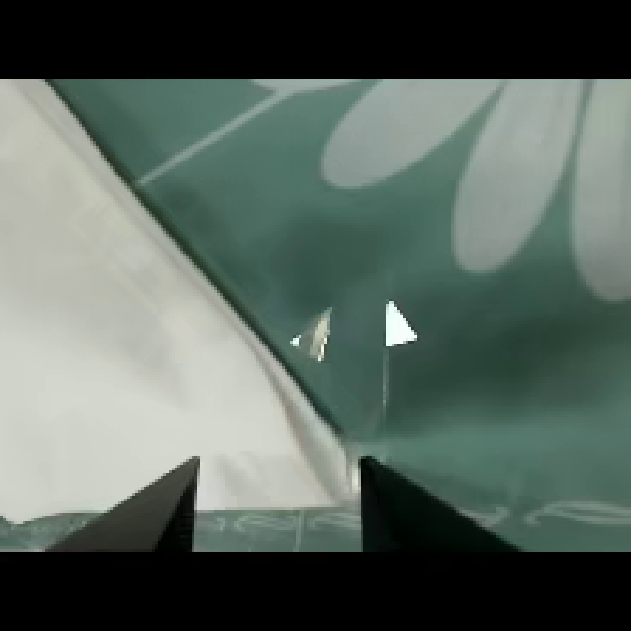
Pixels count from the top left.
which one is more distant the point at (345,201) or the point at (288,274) The point at (288,274).
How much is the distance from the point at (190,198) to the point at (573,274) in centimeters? ~8.7 cm.
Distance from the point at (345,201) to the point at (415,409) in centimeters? ~6.7 cm.
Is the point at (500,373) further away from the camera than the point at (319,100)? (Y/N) Y.
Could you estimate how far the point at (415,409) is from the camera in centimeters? ~17.9 cm.
